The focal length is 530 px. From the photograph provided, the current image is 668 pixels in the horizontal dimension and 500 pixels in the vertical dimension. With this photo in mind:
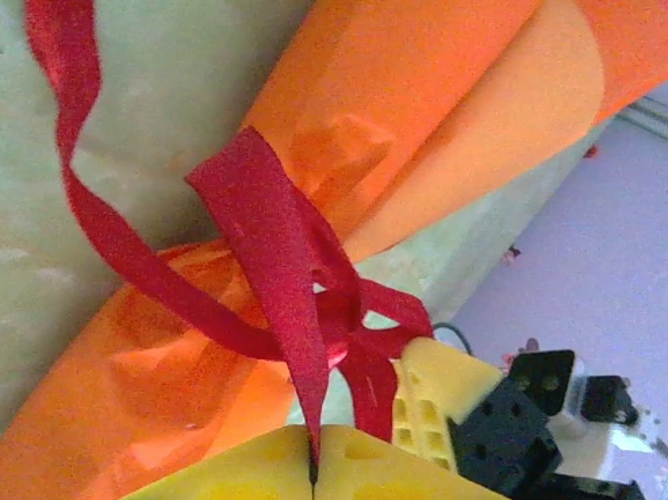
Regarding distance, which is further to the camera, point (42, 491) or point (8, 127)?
point (42, 491)

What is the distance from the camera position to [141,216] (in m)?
0.201

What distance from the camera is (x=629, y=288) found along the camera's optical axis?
2.229ft

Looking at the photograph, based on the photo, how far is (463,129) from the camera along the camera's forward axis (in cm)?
20.5

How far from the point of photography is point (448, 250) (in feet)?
1.676

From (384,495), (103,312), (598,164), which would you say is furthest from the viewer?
(598,164)

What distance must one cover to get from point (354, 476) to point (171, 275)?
11.5 centimetres

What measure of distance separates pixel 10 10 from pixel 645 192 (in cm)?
74.3

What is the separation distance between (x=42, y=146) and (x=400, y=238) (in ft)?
0.469

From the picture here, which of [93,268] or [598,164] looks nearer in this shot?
[93,268]

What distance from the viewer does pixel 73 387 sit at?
0.179 m

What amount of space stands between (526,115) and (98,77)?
16.0cm

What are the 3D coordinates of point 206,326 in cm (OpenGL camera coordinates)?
(-4.2, -2.5, -17.4)

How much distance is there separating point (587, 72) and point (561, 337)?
0.547 meters

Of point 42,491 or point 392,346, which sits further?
point 392,346

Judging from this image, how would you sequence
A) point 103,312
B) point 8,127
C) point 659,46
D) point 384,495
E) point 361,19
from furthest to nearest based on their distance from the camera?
point 659,46
point 103,312
point 361,19
point 8,127
point 384,495

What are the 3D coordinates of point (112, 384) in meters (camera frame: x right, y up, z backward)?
(-0.072, -0.044, -0.169)

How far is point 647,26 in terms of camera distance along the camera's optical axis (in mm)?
221

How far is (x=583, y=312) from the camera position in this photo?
27.24 inches

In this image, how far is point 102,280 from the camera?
206 mm

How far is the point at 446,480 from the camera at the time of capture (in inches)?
2.80

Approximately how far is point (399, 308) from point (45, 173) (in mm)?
145

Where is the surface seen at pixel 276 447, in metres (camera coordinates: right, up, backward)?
(-0.009, -0.030, -0.080)
